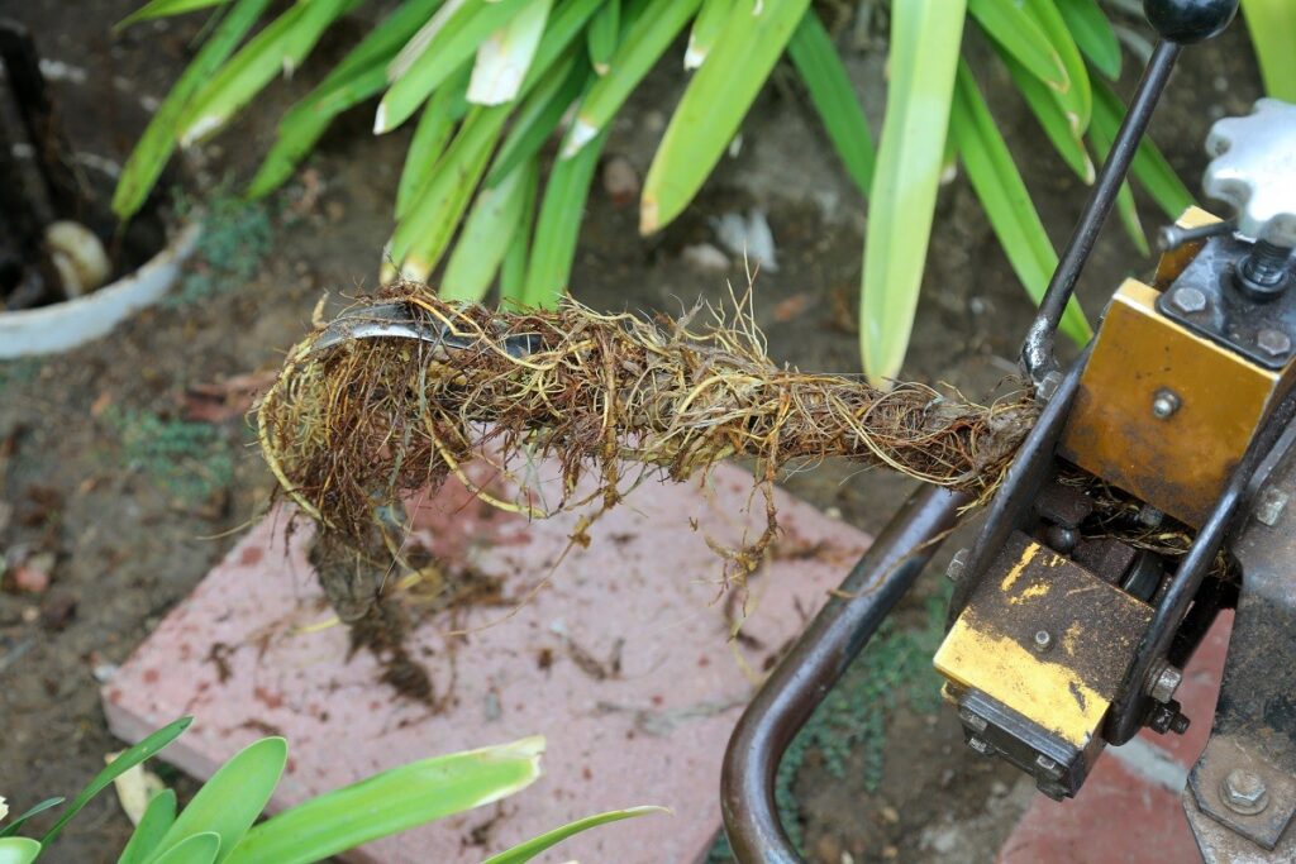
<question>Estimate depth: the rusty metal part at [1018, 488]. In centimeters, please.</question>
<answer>71.8</answer>
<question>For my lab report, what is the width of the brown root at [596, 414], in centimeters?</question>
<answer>7.2</answer>
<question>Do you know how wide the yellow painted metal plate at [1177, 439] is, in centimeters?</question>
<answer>7.7</answer>
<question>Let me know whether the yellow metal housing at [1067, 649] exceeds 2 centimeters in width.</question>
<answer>Yep.</answer>
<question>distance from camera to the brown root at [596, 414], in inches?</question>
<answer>32.8</answer>
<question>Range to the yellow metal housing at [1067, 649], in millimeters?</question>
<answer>738</answer>
